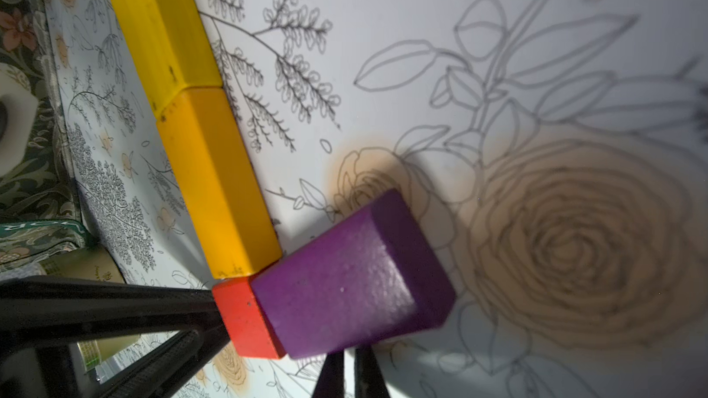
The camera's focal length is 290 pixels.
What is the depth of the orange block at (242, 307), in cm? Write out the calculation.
Real size ≈ 2.9 cm
Opposite edges: (231, 278), (263, 358)
Size in pixels = √((263 - 231)² + (358 - 278)²) = 86 px
Depth = focal length · real size / size in pixels = 290 · 2.9 / 86 = 9.8 cm
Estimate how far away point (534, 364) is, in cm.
6.7
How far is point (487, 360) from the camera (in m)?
0.07
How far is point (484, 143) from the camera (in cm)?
6.1
